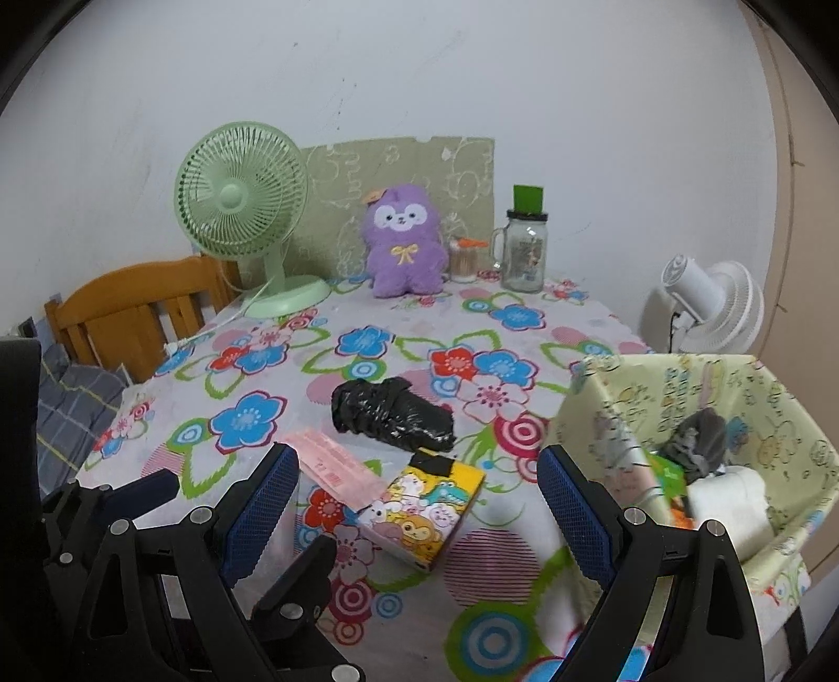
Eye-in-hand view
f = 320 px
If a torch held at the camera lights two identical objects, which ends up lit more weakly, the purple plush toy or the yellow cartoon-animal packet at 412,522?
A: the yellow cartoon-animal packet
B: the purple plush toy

B

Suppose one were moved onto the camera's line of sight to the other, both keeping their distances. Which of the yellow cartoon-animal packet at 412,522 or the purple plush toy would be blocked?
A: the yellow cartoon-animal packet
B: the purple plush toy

B

